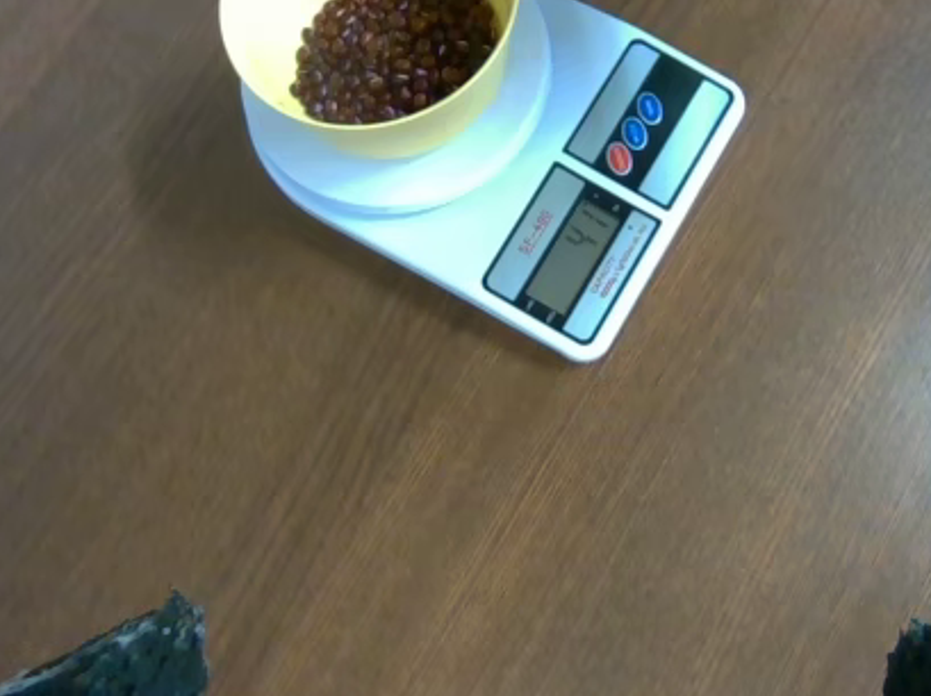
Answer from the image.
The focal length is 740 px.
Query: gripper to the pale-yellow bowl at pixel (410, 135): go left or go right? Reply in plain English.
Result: Looks like left.
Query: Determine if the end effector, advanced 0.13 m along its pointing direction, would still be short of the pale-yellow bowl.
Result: yes
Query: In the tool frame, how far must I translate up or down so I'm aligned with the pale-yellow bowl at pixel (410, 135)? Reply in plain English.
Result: Shift 0.037 m up.
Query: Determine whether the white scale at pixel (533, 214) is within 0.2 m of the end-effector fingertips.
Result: no
